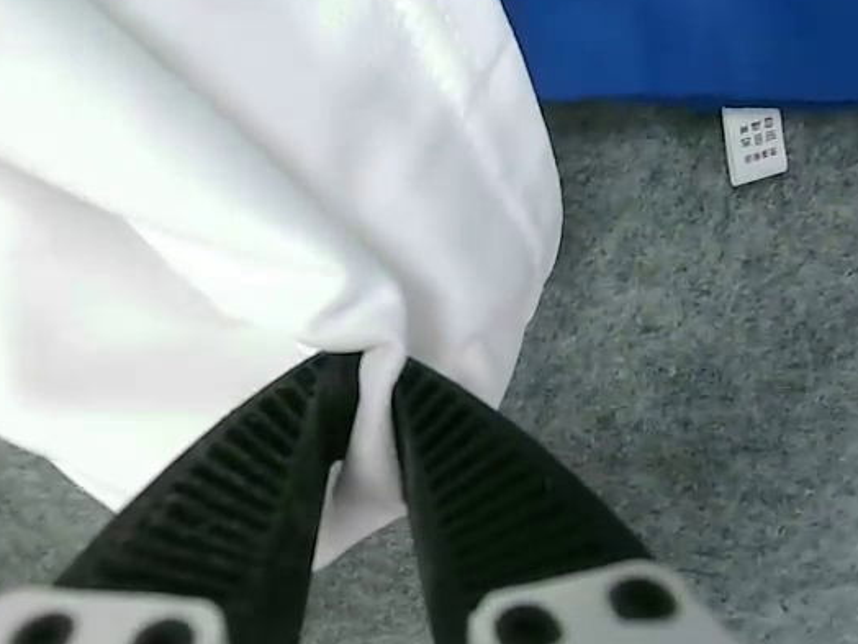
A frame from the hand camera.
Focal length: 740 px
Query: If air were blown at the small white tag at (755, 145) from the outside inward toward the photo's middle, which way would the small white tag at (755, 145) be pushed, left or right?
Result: Left
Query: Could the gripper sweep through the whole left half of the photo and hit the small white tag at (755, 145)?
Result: No
